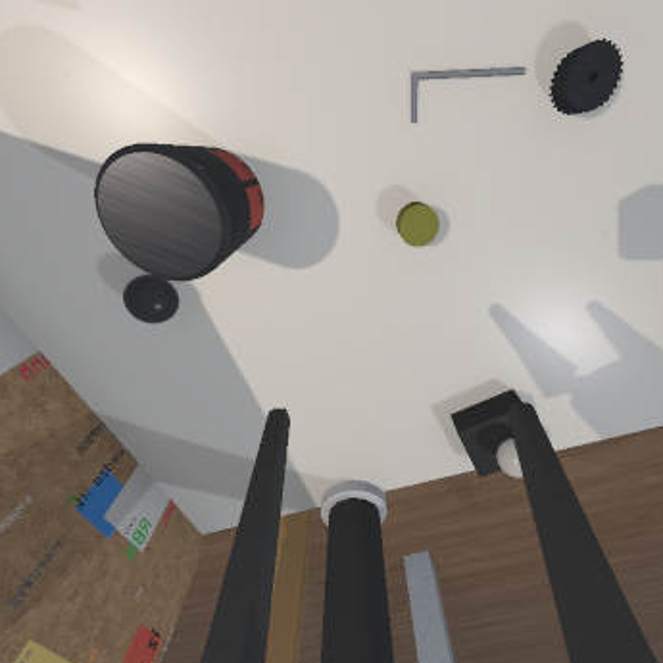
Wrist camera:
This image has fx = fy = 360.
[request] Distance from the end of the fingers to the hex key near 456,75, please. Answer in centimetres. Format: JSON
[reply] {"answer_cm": 27.4}
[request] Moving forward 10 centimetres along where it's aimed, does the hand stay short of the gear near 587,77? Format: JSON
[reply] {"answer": true}
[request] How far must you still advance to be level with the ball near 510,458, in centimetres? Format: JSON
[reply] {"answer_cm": 9.3}
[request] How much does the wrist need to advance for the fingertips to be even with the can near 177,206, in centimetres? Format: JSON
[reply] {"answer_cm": 13.5}
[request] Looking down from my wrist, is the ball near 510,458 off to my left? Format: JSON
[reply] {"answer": false}
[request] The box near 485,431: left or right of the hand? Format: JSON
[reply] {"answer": "right"}
